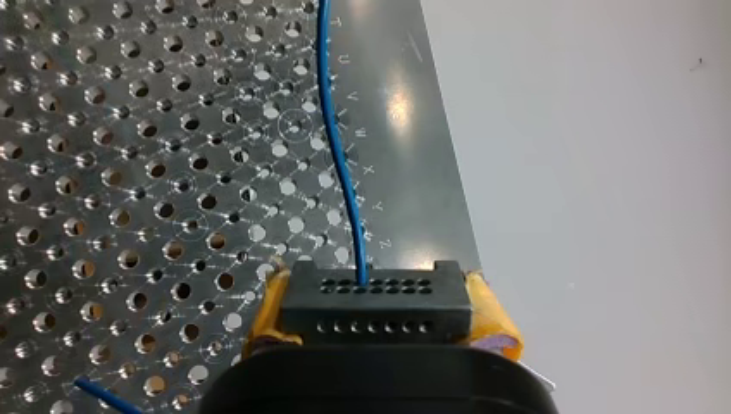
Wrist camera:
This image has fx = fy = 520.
the spot at pixel [538, 237] depth estimate - 12in
the black connector at [371, 313] distance to camera - 4in
3D dist the black connector at [371, 313] to the spot at pixel [538, 237] - 9in
camera proximity the spot at pixel [183, 104] vs the spot at pixel [607, 247] - the spot at pixel [183, 104]
the spot at pixel [126, 62] / the spot at pixel [359, 52] distance - 5in
farther from lens, the spot at pixel [126, 62] or the spot at pixel [619, 275] - the spot at pixel [619, 275]
